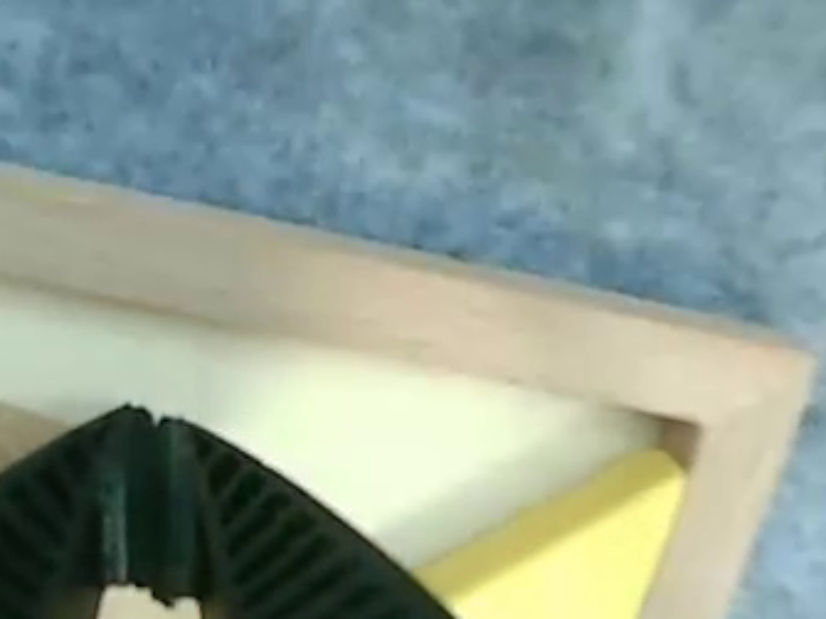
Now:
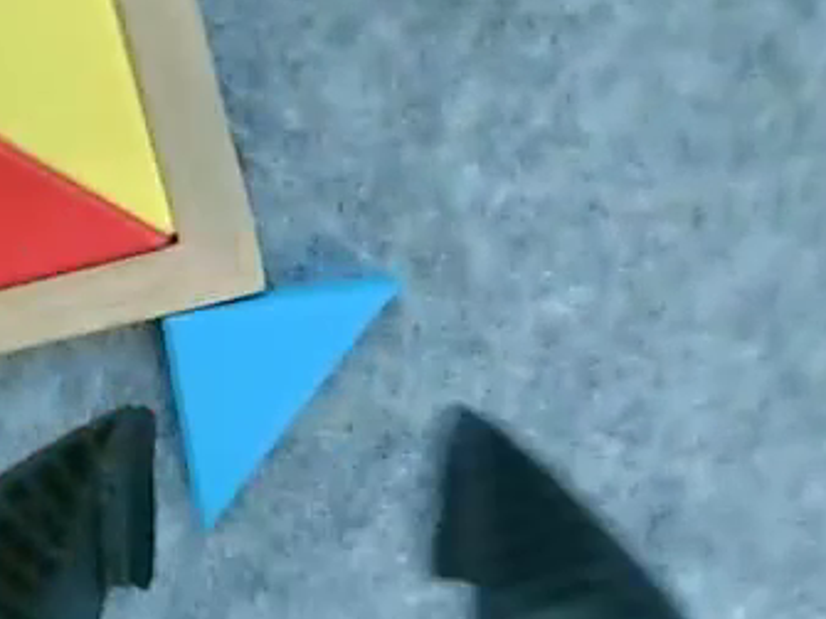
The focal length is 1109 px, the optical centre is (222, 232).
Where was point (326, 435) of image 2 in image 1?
out of view
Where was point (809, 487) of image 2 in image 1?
out of view
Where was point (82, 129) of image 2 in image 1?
out of view
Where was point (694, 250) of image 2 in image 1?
out of view
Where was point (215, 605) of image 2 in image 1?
out of view
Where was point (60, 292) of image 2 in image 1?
out of view
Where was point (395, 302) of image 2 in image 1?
out of view
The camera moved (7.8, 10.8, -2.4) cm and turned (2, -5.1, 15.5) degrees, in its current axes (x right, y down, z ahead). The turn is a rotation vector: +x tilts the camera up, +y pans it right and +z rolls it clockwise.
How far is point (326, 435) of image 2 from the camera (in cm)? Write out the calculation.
Same point in image 1: out of view, so can't triangulate
Depth by eye ≈ 16.8 cm
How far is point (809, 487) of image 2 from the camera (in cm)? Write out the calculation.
Same point in image 1: out of view, so can't triangulate
Depth by eye ≈ 16.6 cm
